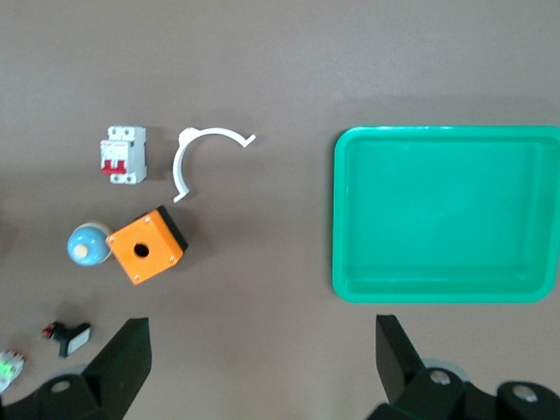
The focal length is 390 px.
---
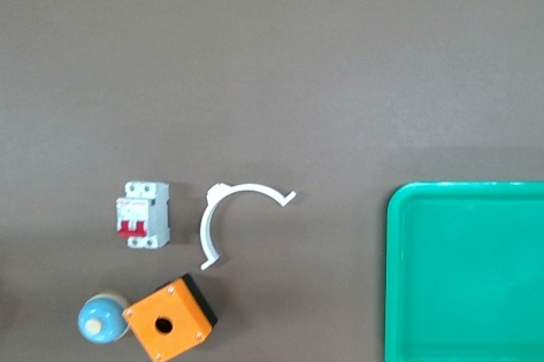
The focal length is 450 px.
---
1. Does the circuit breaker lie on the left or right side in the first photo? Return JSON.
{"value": "left"}
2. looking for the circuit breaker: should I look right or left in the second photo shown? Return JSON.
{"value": "left"}
